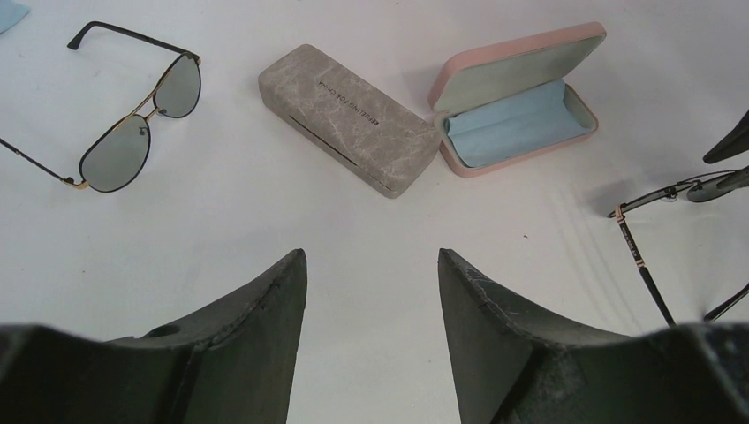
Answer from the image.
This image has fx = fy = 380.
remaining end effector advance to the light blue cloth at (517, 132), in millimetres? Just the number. 212
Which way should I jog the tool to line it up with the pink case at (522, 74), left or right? right
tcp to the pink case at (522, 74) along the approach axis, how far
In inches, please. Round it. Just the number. 9
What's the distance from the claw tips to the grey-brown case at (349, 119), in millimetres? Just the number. 193
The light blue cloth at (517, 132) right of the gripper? yes
